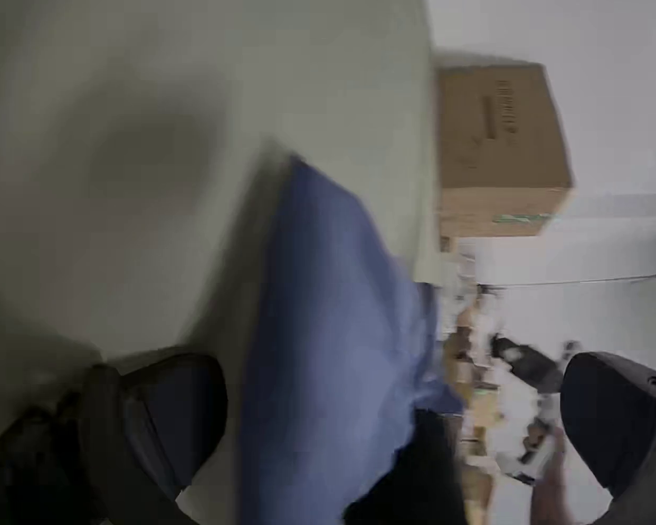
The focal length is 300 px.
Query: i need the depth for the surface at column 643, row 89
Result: 25.7 inches
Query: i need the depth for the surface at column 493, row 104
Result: 35.3 inches
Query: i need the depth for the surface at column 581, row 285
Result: 106.2 inches
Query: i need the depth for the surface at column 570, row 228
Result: 79.4 inches
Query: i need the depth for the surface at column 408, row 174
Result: 15.8 inches
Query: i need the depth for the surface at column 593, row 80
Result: 30.2 inches
